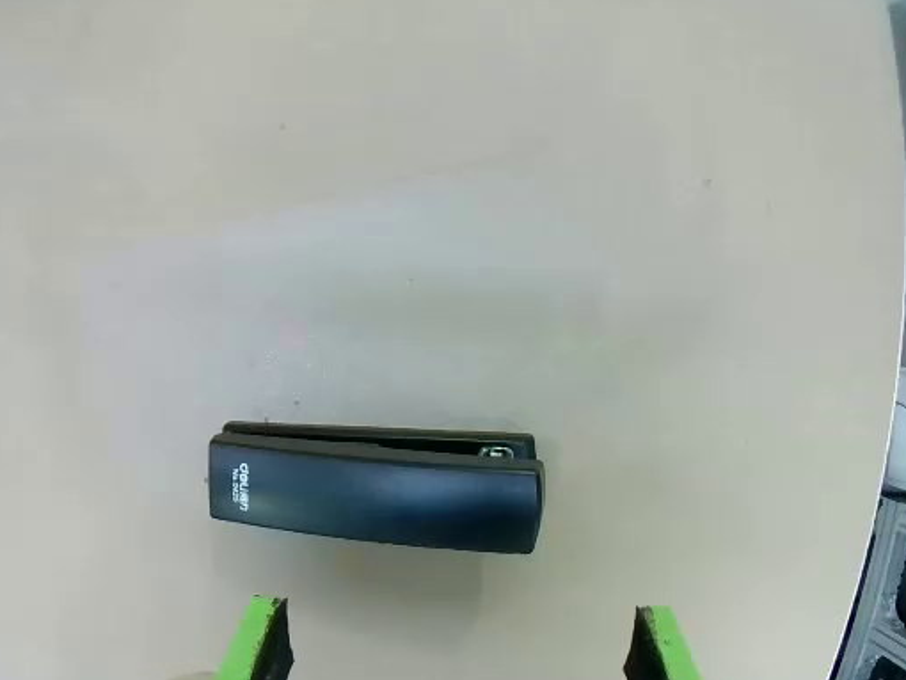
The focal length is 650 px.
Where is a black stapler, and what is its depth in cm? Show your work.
Pixel: (462, 490)
Endpoints: (210, 480), (542, 494)
Apparent size = √((542 − 210)² + (494 − 480)²) = 332 px
Physical size ≈ 9.9 cm
Depth = focal length × physical size ÷ apparent size = 650 × 9.9 ÷ 332 = 19.4 cm
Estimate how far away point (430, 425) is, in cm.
23.3
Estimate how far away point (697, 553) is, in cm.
23.5
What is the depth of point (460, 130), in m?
0.218
